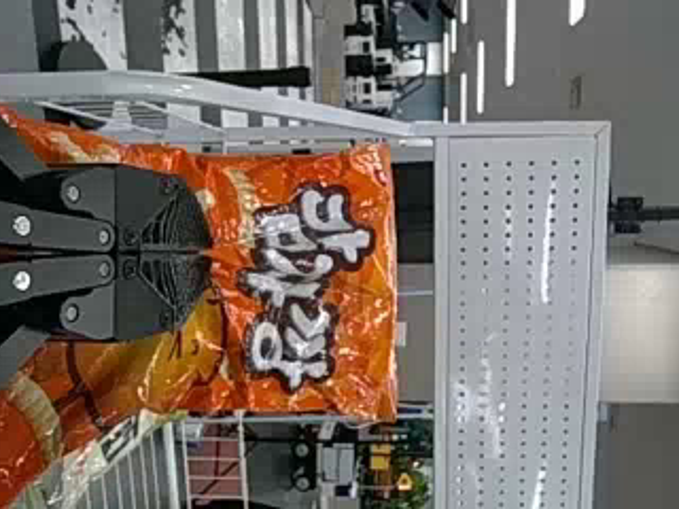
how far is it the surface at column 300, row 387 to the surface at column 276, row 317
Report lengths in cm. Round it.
~4cm.
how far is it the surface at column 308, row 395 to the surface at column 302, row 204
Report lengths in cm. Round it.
~11cm.
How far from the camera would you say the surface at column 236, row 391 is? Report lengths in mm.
~252mm.
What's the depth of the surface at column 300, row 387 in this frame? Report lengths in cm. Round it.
~26cm.
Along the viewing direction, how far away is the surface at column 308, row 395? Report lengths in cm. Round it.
~26cm.
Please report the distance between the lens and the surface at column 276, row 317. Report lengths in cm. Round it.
~25cm.
